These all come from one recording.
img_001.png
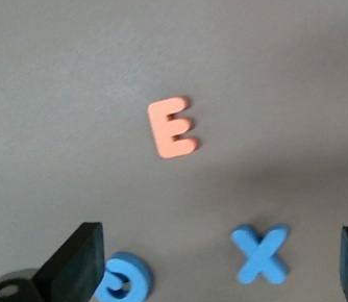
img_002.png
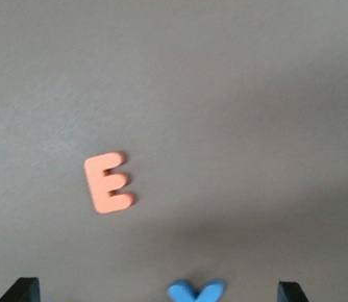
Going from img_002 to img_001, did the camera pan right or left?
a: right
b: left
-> b: left
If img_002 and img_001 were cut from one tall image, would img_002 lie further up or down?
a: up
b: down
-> a: up
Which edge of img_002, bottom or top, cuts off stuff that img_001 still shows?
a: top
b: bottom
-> b: bottom
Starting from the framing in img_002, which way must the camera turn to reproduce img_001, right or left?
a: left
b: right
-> a: left
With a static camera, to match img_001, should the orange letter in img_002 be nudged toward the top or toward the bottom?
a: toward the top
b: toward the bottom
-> a: toward the top
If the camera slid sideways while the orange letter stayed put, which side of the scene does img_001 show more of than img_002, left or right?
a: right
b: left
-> b: left
